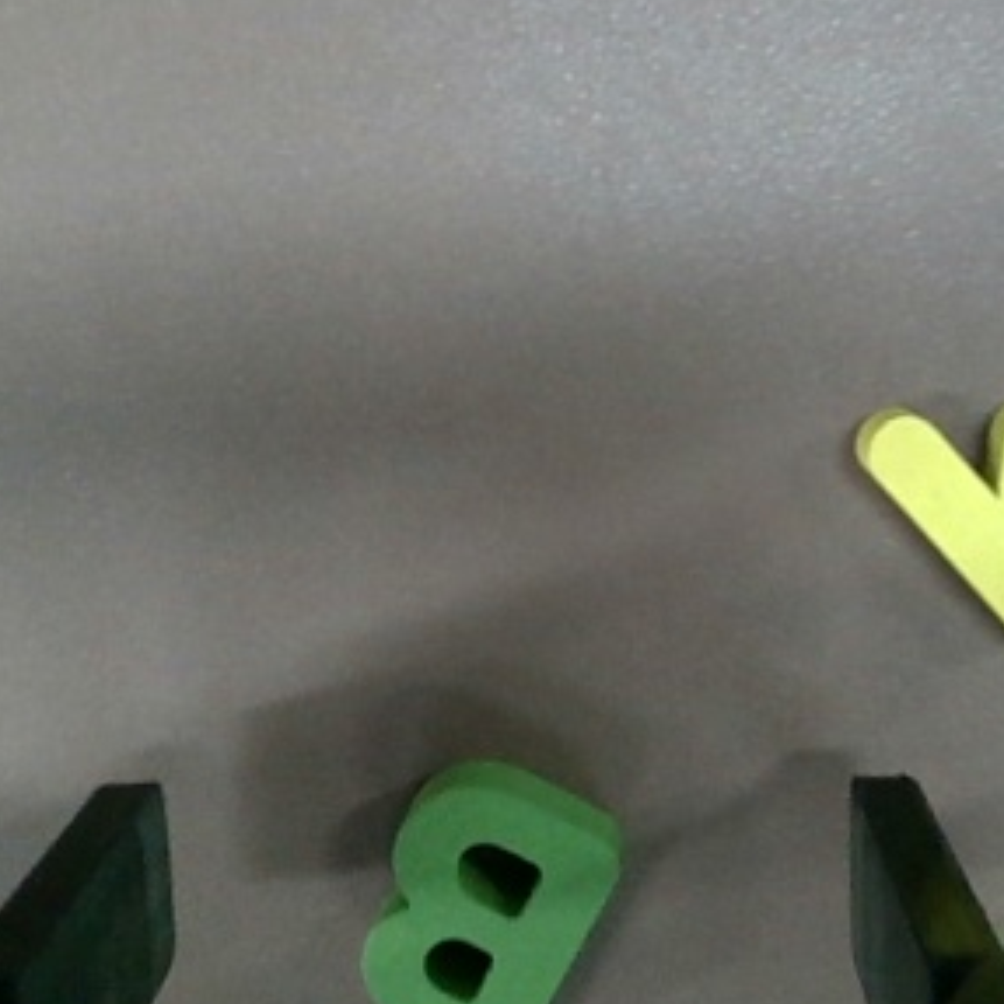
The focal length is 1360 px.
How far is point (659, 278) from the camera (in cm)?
15.4
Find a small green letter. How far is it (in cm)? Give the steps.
Pixel: (508, 865)
Endpoints: (394, 866), (576, 957)
Span in pixels = sqrt((576 - 394)^2 + (957 - 866)^2) = 203 px
True span: about 2.3 cm
Depth = focal length * true span / span in pixels = 1360 * 2.3 / 203 = 15.4 cm
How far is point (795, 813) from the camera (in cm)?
15.9
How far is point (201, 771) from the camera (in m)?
0.159
